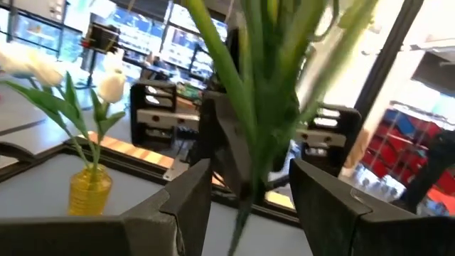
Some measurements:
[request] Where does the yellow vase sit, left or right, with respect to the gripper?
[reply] left
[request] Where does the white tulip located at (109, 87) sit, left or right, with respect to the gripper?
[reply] left
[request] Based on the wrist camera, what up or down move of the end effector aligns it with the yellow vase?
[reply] 18.7 cm down
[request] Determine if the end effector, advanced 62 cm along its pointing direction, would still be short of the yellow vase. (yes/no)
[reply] no
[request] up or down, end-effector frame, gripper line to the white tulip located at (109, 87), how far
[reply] 0.5 cm up
